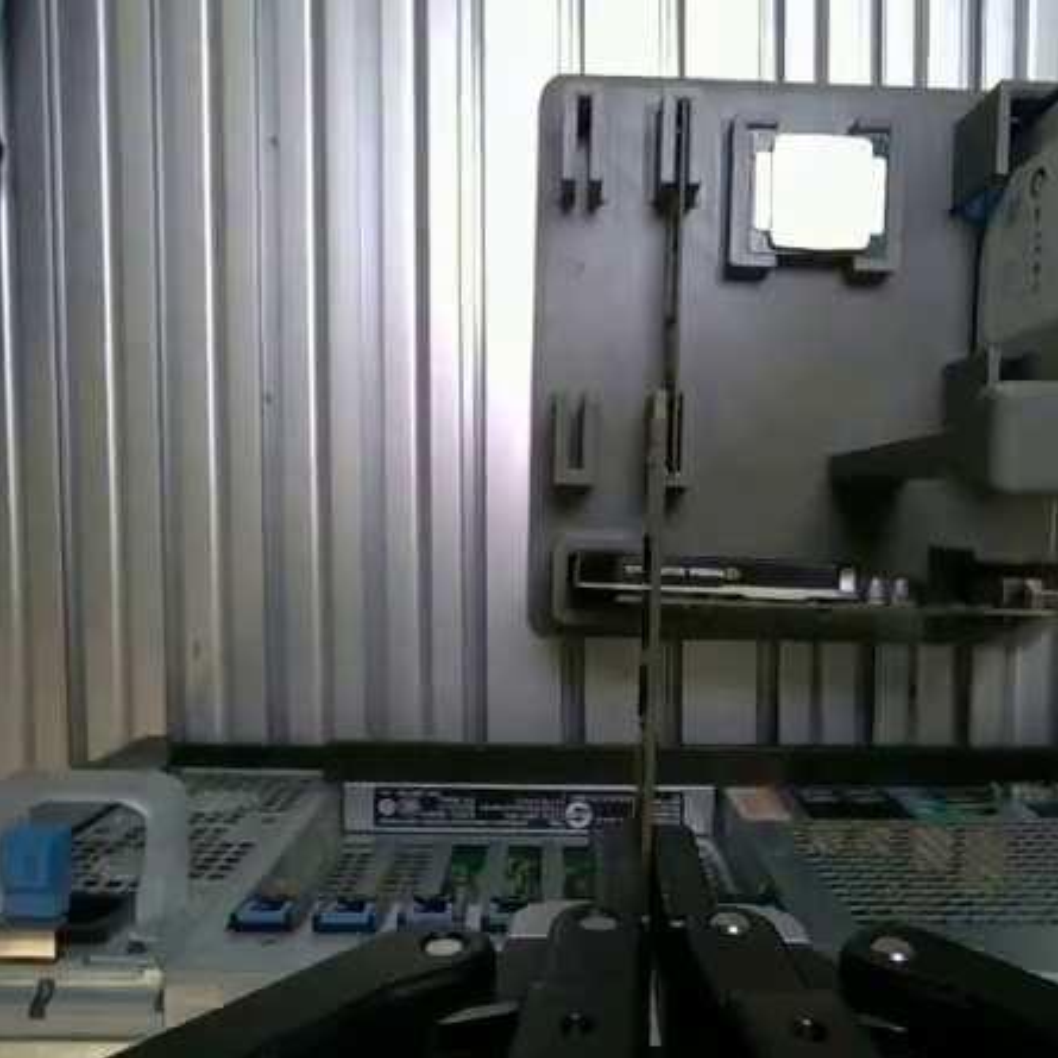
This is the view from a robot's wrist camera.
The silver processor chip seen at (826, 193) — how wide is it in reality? 4.9 cm
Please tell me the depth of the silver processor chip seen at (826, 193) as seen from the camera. 34.9 cm
